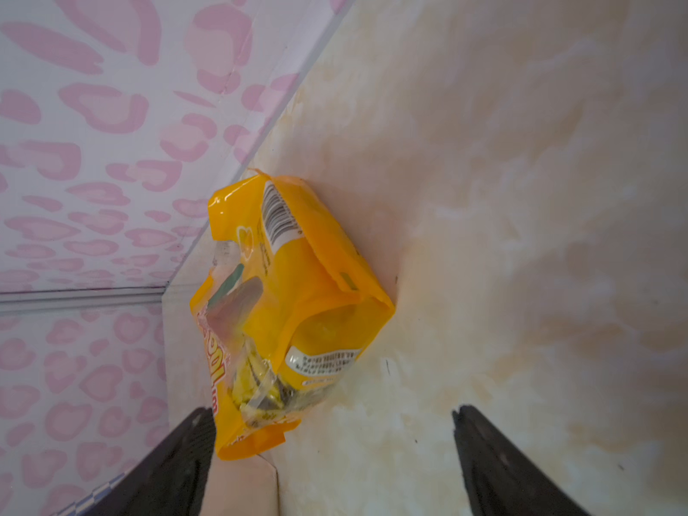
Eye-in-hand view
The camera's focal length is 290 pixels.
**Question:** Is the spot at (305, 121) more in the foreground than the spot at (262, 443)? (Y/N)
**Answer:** N.

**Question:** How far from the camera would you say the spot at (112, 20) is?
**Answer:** The spot at (112, 20) lies at roughly 20.0 centimeters from the camera.

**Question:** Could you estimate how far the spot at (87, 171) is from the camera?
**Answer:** The camera is separated from the spot at (87, 171) by 31.7 centimeters.

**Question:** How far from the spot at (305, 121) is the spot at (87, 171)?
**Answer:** In the real scene, the spot at (87, 171) and the spot at (305, 121) are separated by 27.7 centimeters, point to point.

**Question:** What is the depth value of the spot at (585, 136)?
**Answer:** The camera sees the spot at (585, 136) at a depth of 10.5 centimeters.

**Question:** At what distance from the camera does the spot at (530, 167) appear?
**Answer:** The spot at (530, 167) lies at roughly 11.7 centimeters from the camera.

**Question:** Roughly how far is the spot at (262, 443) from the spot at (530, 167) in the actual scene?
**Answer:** Between the spot at (262, 443) and the spot at (530, 167), the distance is 21.9 centimeters.

